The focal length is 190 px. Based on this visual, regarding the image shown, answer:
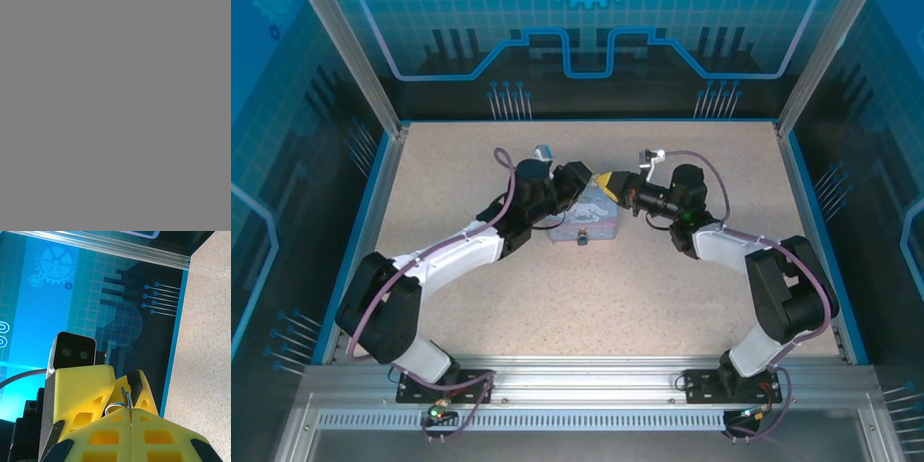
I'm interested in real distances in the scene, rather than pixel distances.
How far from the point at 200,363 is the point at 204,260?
313 mm

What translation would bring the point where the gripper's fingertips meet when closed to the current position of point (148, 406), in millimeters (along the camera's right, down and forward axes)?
(13, 2, 25)

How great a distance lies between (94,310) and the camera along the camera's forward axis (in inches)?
28.80

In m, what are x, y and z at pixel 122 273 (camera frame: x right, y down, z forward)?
(0.028, -0.285, 0.733)

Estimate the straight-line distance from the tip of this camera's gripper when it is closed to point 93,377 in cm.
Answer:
3.0

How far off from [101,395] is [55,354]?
0.100 m

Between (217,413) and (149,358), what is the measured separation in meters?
0.395

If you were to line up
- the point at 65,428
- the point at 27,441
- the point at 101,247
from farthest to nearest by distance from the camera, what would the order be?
the point at 101,247, the point at 27,441, the point at 65,428

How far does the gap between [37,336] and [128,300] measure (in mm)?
371

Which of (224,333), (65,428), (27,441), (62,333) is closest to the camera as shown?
(65,428)

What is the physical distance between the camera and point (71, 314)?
727 mm

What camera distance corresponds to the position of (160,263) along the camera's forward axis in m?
0.725

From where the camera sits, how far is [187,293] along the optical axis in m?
0.646

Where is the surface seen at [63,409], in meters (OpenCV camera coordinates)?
(-0.027, 0.033, 0.099)

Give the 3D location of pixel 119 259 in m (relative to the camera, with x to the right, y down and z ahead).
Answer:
(0.019, -0.338, 0.731)

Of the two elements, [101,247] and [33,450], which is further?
[101,247]

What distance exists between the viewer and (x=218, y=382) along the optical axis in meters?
0.383

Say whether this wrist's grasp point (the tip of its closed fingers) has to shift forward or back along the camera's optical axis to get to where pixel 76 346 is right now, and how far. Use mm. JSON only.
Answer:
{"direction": "forward", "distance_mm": 105}

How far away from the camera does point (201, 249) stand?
0.578 meters

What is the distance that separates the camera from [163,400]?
0.734 metres

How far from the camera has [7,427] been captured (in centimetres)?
20.2

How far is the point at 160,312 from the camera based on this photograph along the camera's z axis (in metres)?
0.744

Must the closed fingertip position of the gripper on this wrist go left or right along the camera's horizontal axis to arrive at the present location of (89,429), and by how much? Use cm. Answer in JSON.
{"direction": "left", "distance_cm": 1.8}

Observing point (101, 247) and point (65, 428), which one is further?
point (101, 247)

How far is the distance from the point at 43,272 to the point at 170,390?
63.2 cm

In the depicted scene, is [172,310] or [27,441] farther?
[172,310]

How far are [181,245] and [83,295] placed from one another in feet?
1.303
